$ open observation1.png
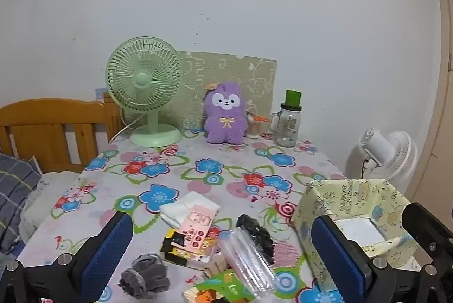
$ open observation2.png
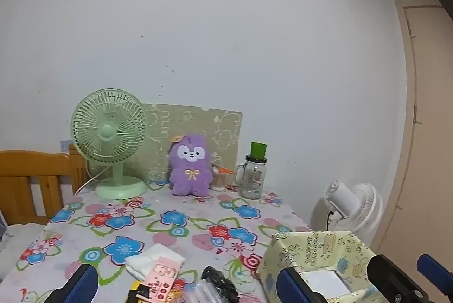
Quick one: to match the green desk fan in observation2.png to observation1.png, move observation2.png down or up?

up

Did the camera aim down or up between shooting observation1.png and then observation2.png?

up

